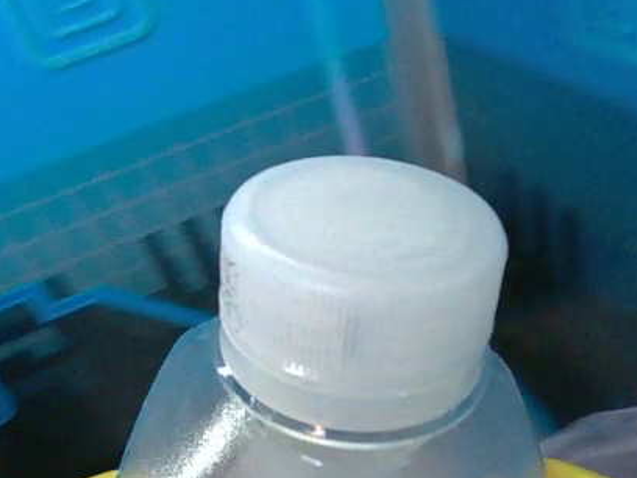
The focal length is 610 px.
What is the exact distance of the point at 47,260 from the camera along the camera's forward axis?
0.620 metres

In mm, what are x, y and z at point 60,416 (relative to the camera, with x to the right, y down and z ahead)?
(-304, 209, 707)

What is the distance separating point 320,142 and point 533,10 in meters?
0.271

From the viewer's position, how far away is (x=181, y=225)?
2.107 feet

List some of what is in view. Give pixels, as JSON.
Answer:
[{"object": "white-capped clear bottle", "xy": [362, 303]}]

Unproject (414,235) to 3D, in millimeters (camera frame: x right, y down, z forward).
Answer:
(10, 0, 66)

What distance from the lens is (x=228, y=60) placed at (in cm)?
58.1

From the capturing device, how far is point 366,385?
0.196 feet

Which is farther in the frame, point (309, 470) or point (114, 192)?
point (114, 192)

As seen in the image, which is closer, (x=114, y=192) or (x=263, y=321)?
(x=263, y=321)

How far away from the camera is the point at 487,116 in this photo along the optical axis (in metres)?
0.549

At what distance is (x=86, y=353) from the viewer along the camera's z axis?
68.0cm

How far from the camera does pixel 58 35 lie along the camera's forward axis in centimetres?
53.6

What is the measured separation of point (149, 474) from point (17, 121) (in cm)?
56.9

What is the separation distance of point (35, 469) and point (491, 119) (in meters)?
0.660

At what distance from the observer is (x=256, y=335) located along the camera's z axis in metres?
0.063

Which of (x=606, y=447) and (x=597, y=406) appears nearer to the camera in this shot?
(x=606, y=447)

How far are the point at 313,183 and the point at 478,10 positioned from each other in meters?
0.467
